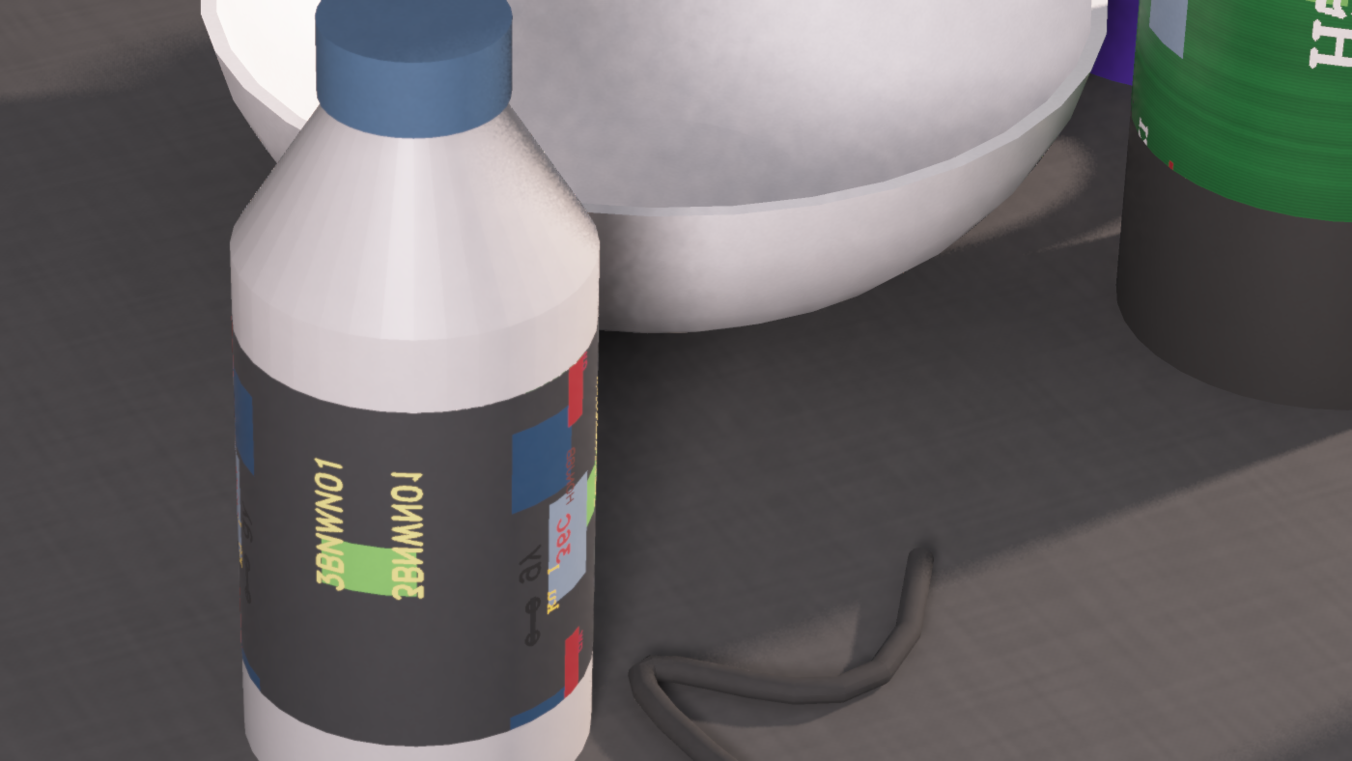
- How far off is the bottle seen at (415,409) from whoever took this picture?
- 0.746 m
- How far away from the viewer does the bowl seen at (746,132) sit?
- 0.972 m
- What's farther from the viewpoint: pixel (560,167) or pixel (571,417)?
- pixel (560,167)
